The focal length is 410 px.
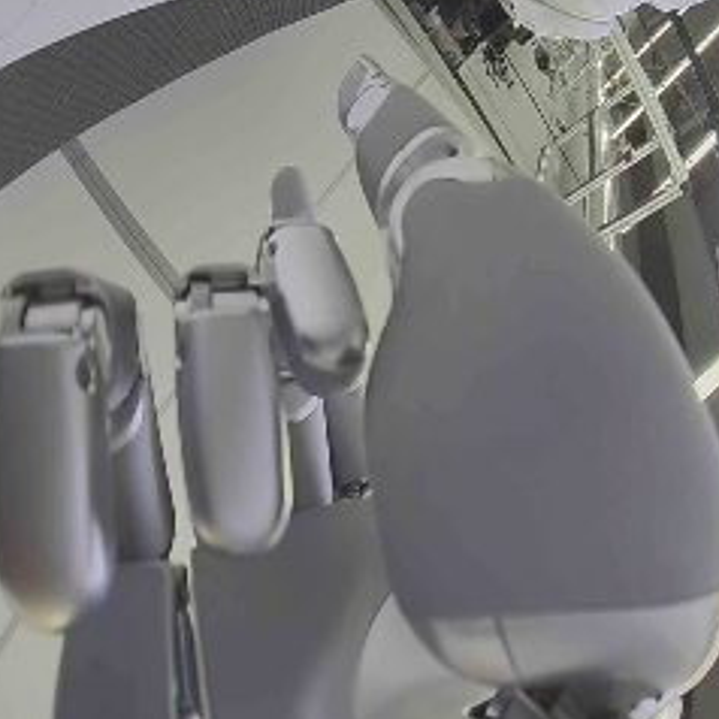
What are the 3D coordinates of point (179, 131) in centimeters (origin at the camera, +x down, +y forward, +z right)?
(-49.0, 101.3, -51.9)

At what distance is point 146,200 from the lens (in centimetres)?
98.5

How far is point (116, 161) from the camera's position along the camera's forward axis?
0.929 m

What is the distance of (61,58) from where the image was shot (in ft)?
0.717

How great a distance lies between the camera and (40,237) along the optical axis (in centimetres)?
81.7

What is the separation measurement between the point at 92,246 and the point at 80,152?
20.5cm

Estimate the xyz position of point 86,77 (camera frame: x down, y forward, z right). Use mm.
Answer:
(-170, 259, -231)

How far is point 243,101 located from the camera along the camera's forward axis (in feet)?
3.563

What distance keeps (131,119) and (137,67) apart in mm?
802

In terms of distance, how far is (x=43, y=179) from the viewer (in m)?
0.810

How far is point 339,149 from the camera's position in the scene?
1.227m

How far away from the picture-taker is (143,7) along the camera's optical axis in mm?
248

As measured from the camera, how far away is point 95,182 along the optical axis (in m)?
0.897

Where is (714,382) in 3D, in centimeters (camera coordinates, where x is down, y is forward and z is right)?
(13.0, 112.6, 124.9)
